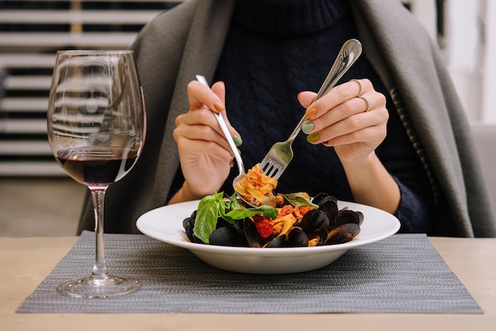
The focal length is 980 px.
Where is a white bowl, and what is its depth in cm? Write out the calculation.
Pixel: (262, 258)
Endpoints: (136, 225), (395, 232)
Size in the image = sqrt((395 - 136)^2 + (232 - 225)^2) = 259 px
Real size ≈ 25.9 cm
Distance = focal length * real size / size in the image = 980 * 25.9 / 259 = 98.0 cm
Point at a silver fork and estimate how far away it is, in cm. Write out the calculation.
Pixel: (333, 77)
Endpoints: (266, 174), (356, 40)
Size in the image = sqrt((356 - 266)^2 + (174 - 40)^2) = 161 px
Real size ≈ 19.7 cm
Distance = focal length * real size / size in the image = 980 * 19.7 / 161 = 119.9 cm
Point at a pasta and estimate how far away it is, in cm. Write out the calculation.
Pixel: (256, 185)
Endpoints: (235, 190), (276, 179)
Size in the image = sqrt((276 - 235)^2 + (190 - 179)^2) = 42 px
Real size ≈ 4.6 cm
Distance = focal length * real size / size in the image = 980 * 4.6 / 42 = 107.3 cm
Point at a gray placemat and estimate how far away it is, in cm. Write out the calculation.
Pixel: (232, 292)
Endpoints: (42, 282), (460, 282)
Size in the image = 460 - 42 = 418 px
Real size ≈ 41.3 cm
Distance = focal length * real size / size in the image = 980 * 41.3 / 418 = 96.8 cm
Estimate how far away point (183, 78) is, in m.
1.523
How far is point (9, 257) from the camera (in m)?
1.082
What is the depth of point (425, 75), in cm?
152.3
